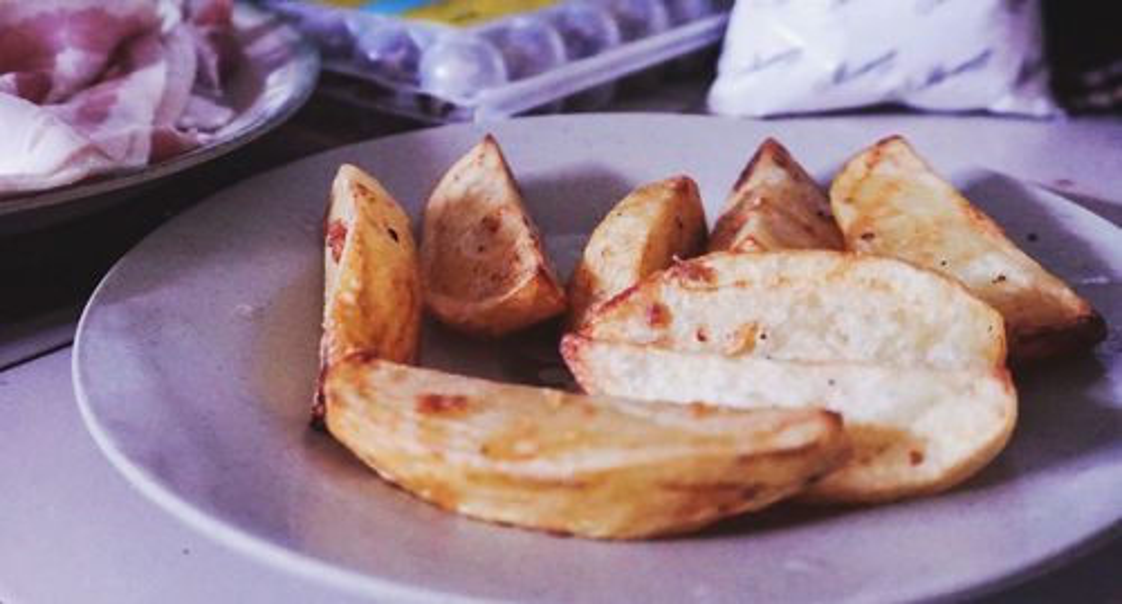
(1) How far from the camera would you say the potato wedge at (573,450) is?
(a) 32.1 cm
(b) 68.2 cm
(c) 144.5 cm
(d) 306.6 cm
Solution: a
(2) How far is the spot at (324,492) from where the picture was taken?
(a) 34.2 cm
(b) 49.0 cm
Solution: a
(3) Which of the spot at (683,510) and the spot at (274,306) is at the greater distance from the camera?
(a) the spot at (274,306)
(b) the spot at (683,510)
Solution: a
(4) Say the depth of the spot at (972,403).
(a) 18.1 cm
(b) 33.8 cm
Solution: b
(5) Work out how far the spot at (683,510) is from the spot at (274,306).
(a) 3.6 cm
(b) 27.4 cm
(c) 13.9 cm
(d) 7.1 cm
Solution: c
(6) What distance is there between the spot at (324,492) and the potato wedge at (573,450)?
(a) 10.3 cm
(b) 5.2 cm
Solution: b
